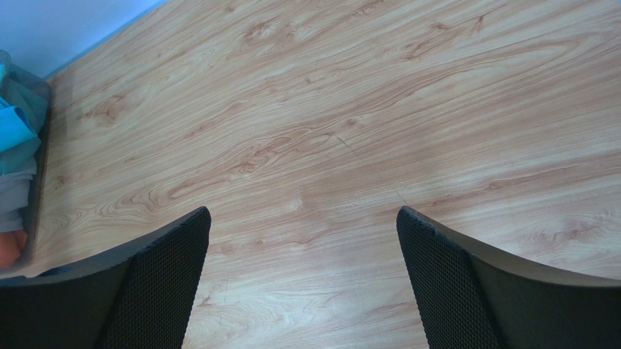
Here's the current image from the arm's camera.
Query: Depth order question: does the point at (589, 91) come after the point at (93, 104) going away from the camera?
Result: No
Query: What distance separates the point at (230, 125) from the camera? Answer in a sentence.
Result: The image puts the point at (230, 125) at a depth of 43.6 cm.
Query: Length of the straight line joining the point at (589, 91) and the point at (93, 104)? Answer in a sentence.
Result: The Euclidean distance from the point at (589, 91) to the point at (93, 104) measures 71.6 cm.
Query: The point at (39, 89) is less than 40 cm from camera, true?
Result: No
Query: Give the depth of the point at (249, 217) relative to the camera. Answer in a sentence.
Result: From the viewpoint of this photo, the point at (249, 217) is 39.7 cm away.
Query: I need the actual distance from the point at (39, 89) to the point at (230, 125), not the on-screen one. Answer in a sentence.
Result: As the crow flies, the point at (39, 89) to the point at (230, 125) is 45.9 cm.
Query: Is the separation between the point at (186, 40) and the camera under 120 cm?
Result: Yes
